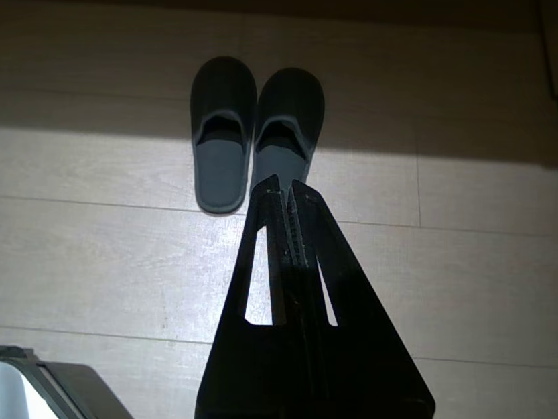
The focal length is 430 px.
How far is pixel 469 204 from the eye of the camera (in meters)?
0.711

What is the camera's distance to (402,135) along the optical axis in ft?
2.424

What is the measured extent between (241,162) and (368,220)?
0.219 m

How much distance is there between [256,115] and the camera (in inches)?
28.01

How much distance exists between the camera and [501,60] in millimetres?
797

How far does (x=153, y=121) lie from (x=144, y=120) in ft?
0.048

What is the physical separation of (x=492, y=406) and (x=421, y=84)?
0.519 m

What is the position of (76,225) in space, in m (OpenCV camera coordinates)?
(-0.316, 0.025, 0.656)

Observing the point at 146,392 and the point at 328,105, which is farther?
the point at 328,105

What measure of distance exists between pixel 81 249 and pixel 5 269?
0.116 meters

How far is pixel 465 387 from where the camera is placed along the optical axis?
0.627 m

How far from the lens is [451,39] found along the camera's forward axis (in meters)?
0.805

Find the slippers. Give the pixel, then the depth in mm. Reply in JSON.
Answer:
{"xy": [222, 171], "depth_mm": 684}

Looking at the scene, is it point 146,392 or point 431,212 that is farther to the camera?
point 431,212

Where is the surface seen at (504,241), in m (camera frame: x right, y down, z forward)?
(0.350, 0.050, 0.697)

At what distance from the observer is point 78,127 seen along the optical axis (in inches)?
27.69

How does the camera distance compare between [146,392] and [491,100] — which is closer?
[146,392]

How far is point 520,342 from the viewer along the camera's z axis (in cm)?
65.3
